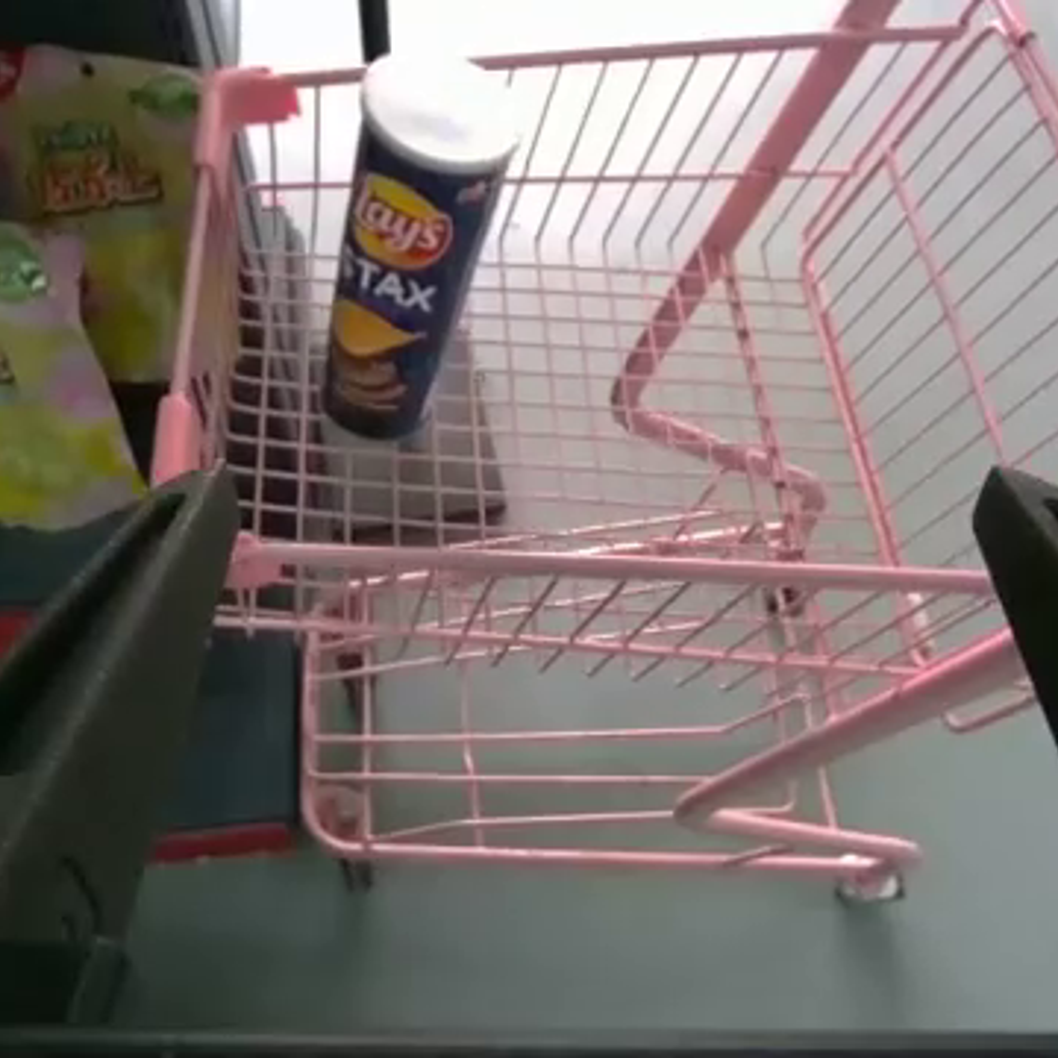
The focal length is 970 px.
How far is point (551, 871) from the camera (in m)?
1.039
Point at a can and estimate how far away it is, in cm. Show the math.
Pixel: (392, 251)
Endpoints: (342, 240), (476, 258)
Span in pixels = √((476 - 342)² + (258 - 240)²) = 135 px
True span ≈ 6.3 cm
Depth = focal length × true span / span in pixels = 970 × 6.3 / 135 = 45.3 cm
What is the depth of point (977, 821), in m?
1.131
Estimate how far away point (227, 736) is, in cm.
92.9
